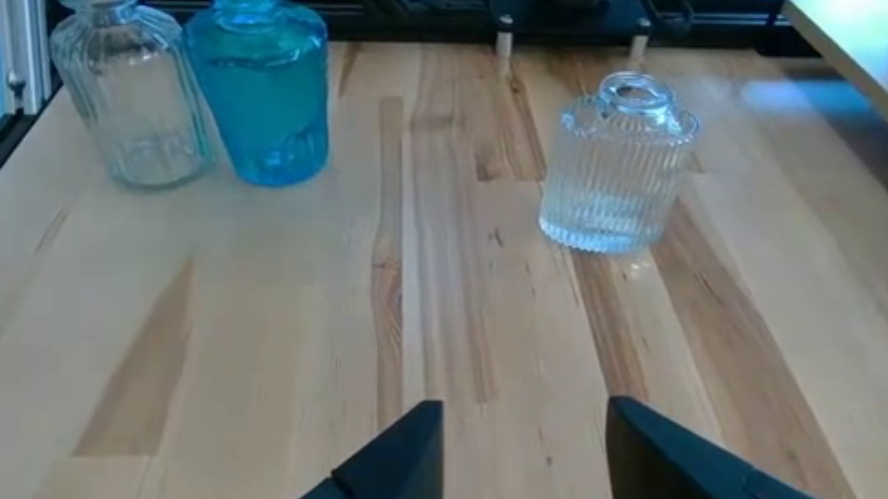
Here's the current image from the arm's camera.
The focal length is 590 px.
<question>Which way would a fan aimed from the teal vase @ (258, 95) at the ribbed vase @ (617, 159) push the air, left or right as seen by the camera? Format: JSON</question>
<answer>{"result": "right"}</answer>
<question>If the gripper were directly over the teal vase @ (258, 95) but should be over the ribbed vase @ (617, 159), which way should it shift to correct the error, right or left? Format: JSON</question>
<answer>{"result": "right"}</answer>
